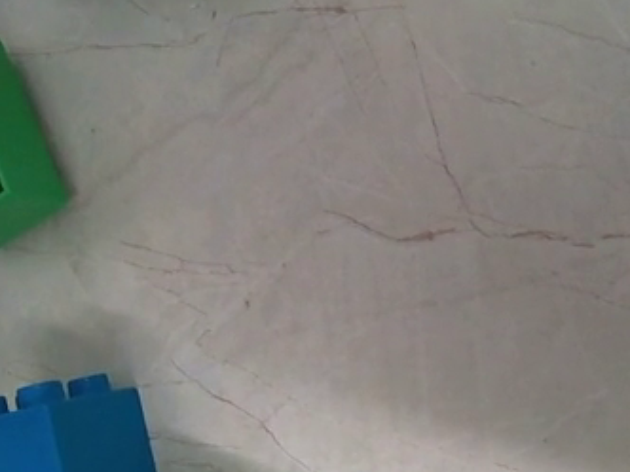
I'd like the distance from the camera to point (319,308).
Approximately 16.6 cm
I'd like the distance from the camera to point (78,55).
Approximately 19.6 cm
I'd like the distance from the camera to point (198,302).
Approximately 17.8 cm
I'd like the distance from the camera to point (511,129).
Approximately 15.4 cm
